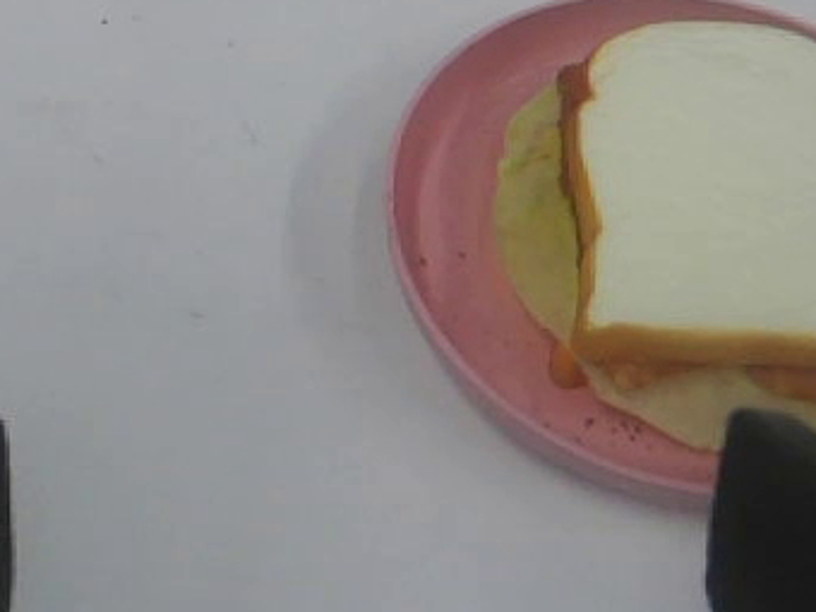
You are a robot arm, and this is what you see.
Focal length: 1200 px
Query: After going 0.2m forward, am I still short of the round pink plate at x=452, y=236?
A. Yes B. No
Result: A. Yes
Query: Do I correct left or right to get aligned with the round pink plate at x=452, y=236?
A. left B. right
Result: B. right
